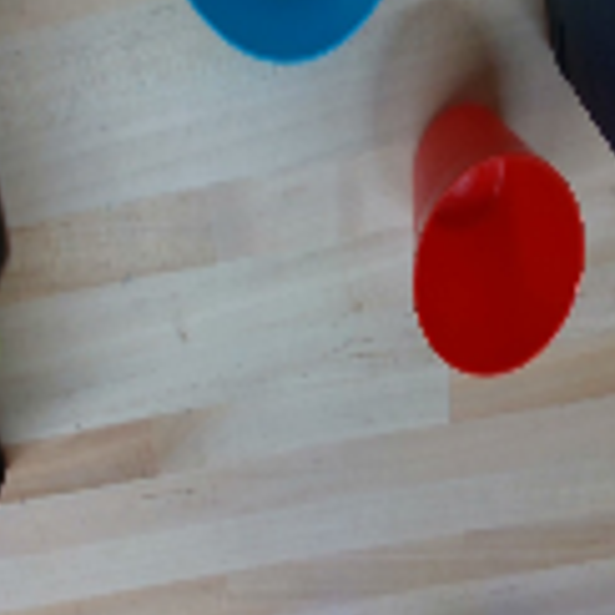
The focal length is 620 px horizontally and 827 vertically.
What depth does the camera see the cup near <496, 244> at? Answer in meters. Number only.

0.337

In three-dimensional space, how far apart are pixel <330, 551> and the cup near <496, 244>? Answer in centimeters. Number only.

21.1

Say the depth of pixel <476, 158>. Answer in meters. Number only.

0.263

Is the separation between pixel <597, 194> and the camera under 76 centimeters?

yes

